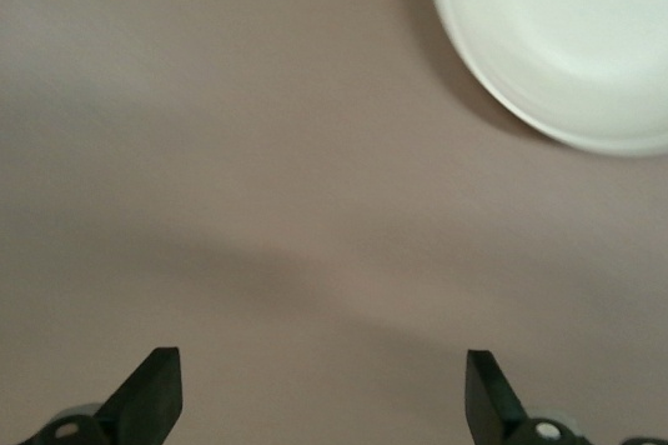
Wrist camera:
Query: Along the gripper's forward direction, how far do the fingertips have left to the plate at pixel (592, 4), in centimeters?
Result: ~10.3 cm
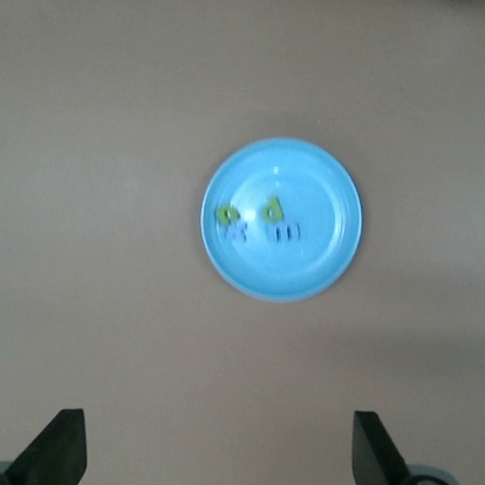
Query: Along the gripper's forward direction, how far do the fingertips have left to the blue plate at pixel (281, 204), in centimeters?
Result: ~42.8 cm
